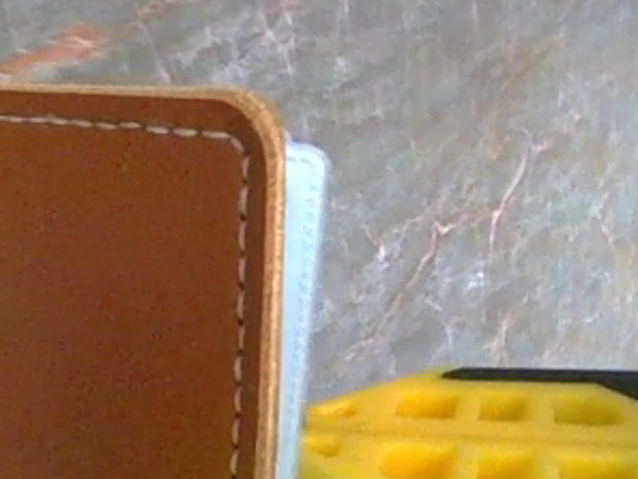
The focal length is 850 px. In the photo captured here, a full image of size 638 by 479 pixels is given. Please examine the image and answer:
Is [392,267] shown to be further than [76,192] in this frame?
Yes

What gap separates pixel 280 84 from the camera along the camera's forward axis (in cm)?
19.9

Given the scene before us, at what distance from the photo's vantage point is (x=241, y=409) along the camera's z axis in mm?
76

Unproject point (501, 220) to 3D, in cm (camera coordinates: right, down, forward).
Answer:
(6.6, -0.7, 32.6)

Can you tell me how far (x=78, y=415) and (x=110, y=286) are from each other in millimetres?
15

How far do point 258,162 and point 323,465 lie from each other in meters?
0.071

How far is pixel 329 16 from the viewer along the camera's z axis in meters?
0.211

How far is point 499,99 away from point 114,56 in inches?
7.16

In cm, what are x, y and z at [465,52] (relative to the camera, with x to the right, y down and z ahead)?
(4.4, -5.8, 27.8)

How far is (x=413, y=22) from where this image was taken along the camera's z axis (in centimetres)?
24.8

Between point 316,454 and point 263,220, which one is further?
point 316,454

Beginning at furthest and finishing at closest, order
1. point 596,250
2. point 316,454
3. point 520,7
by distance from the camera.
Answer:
point 596,250 → point 520,7 → point 316,454

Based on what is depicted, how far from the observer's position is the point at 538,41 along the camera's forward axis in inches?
12.94

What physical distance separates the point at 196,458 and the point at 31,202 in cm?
3.1

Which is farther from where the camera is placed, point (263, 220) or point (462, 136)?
point (462, 136)

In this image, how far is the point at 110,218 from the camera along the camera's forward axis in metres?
0.081

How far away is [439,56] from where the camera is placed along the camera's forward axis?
0.264 metres

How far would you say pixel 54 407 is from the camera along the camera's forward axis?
0.086 m

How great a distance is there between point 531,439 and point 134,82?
94mm

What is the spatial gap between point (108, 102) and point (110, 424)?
3.2cm

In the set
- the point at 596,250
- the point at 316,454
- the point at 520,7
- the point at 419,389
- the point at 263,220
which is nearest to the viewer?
the point at 263,220

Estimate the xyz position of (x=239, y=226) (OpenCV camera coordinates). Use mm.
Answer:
(-7, -1, 74)

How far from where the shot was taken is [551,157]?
0.360 m
